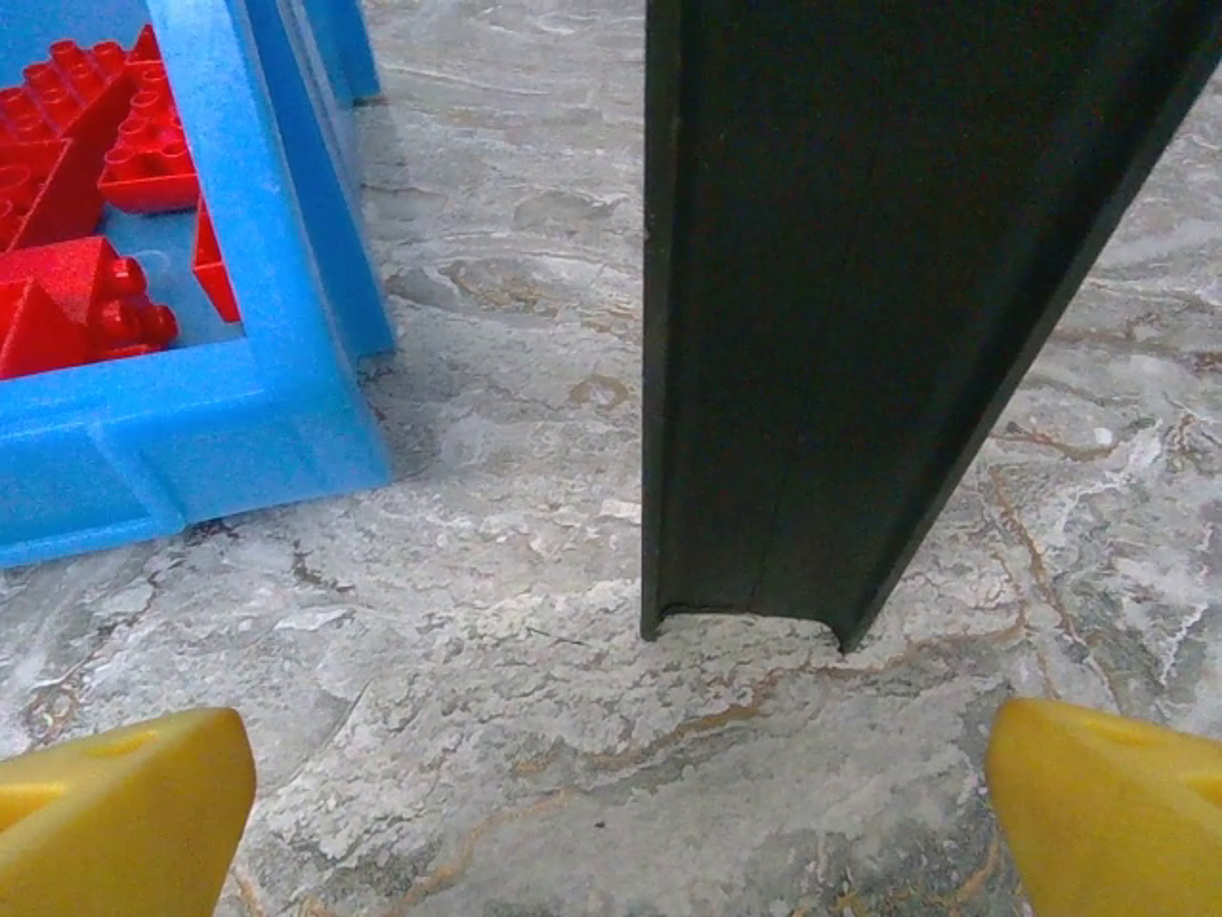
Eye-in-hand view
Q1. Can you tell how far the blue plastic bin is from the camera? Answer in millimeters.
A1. 125 millimetres.

